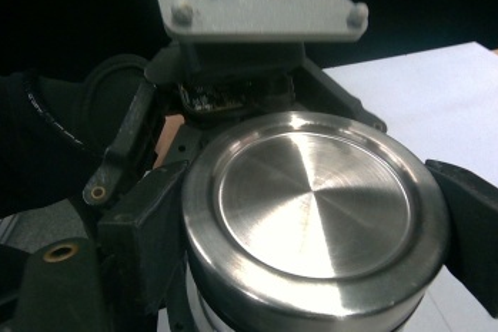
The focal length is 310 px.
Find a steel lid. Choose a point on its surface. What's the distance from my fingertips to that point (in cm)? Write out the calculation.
Where the fingertips would meet: pixel (302, 178), depth ≈ 11.2 cm
Steel lid: pixel (314, 211), depth ≈ 7.4 cm
Ahead = object depth - fingertip depth = 7.4 - 11.2 = -3.8 cm
Right of the fingertips ≈ 0.0 cm
Down from the fingertips ≈ 0.6 cm
Total distance = √(ahead² + right² + down²) = √((-3.8)² + 0.0² + 0.6²) = 3.8 cm
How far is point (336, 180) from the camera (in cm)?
8.0
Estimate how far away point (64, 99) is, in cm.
22.6
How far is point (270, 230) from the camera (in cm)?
7.0
